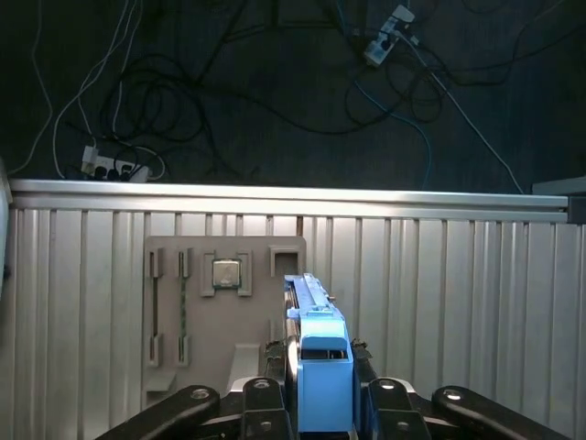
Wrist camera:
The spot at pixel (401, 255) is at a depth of 0.5 m.
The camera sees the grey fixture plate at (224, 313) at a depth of 0.5 m.
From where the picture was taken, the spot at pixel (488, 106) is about 1.3 m away.
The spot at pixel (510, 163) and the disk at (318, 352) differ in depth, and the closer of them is the disk at (318, 352).
